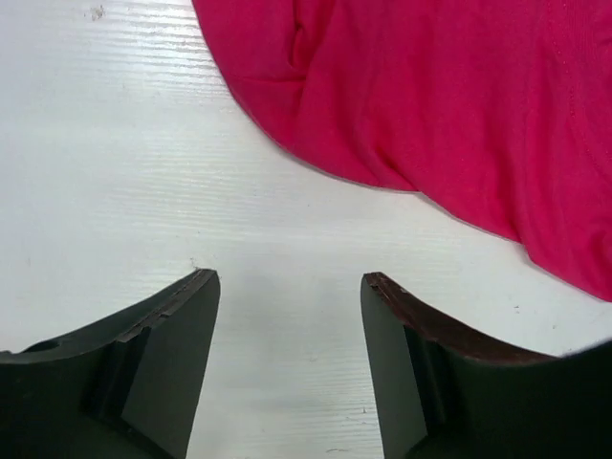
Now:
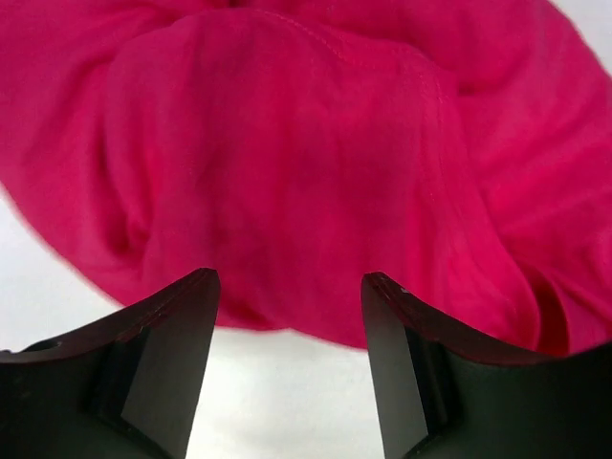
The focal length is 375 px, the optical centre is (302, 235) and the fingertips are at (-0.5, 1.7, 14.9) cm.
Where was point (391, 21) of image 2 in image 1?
out of view
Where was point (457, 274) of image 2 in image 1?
[572, 138]
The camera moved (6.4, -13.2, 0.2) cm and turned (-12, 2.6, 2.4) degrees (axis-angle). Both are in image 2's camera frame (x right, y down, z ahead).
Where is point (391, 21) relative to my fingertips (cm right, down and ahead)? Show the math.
Match in image 1: out of view, so can't triangulate
Depth ≈ 17.6 cm
Right of the camera ≈ 4.2 cm
Down from the camera ≈ -10.2 cm
Offset = (right, down, depth) - fingertips = (4.2, -10.2, 17.6) - (-0.5, 1.7, 14.9) = (4.7, -11.9, 2.7) cm
Is that point where the fingertips would close? no
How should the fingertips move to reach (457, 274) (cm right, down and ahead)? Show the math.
Match in image 1: (572, 138)
Lens distortion: small
Without the rotation = (572, 138) rotated by (12, -2.6, -2.4) degrees = (562, 41)
Disparity in y = 41 - 274 = -233 px
Pixels from centre = 41 - 235 = -194 px
Depth = (focal length · move down - pixels from centre · move ahead) / disparity = (375 · (-13.2) - (-194) · 0.2) / (-233) = (-4950 - (-38.8)) / (-233) = -4911.2 / (-233) = 21.1 cm
Right of the camera = (x - centre x) · depth / focal length = (457 - 302) · 21.1 / 375 = 8.7 cm
Down from the camera = (y - centre y) · depth / focal length = (274 - 235) · 21.1 / 375 = 2.2 cm
Offset = (right, down, depth) - fingertips = (8.7, 2.2, 21.1) - (-0.5, 1.7, 14.9) = (9.2, 0.5, 6.2) cm
Is that point where the fingertips would close? no
